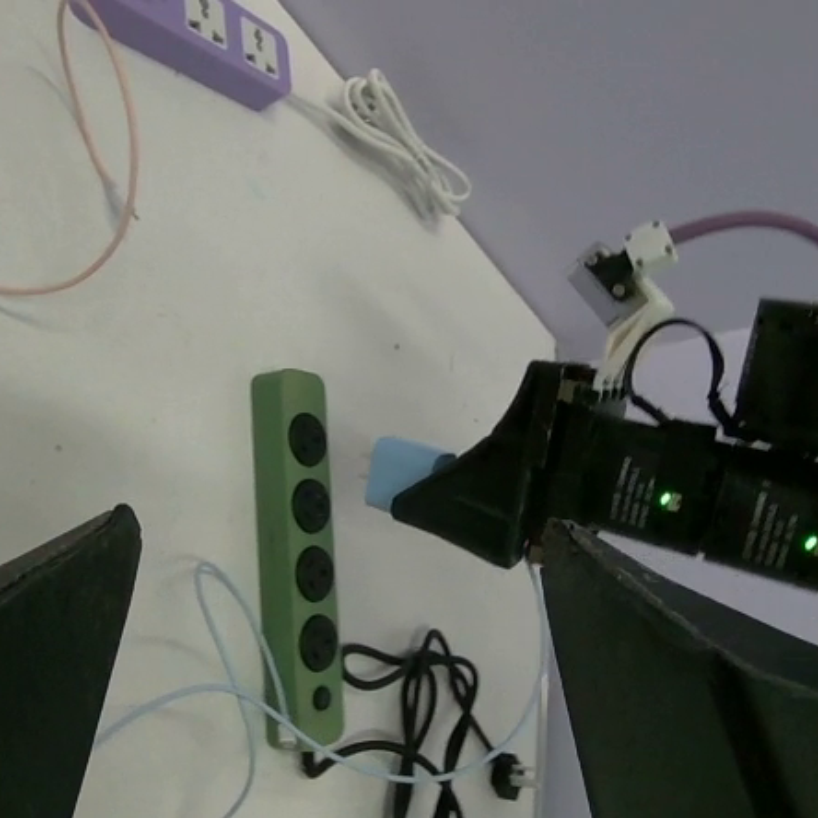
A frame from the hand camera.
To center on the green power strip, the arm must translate left.
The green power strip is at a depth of 0.469 metres.
